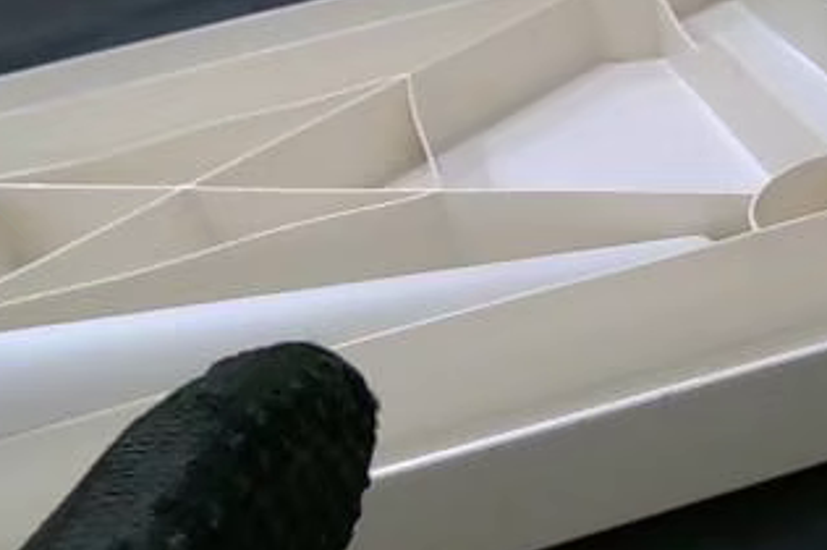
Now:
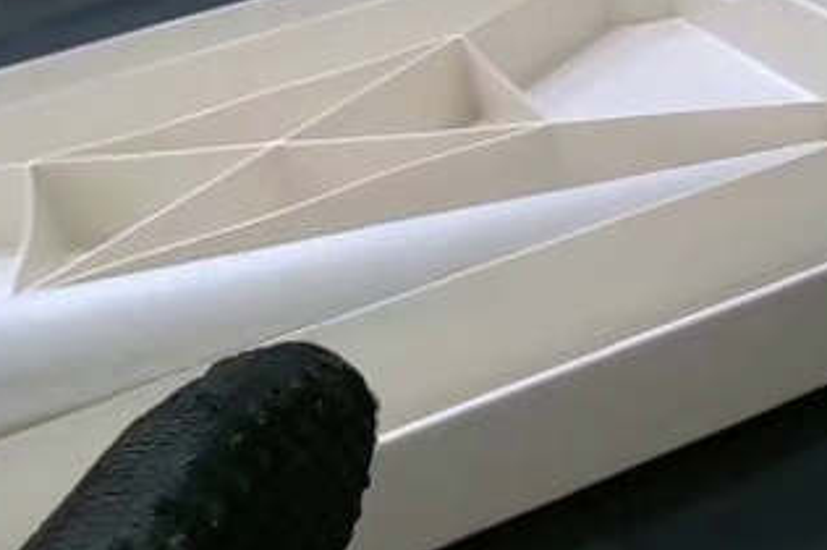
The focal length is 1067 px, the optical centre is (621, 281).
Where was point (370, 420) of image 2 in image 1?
on the gripper
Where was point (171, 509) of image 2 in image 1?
on the gripper
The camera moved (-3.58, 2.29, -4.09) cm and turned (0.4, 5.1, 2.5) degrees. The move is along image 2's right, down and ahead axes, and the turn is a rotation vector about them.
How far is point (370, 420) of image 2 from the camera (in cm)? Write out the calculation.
Same point in image 1: it moves with the camera, so can't triangulate
Depth by eye ≈ 10.1 cm
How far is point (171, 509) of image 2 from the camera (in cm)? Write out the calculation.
Same point in image 1: it moves with the camera, so can't triangulate
Depth by eye ≈ 6.8 cm
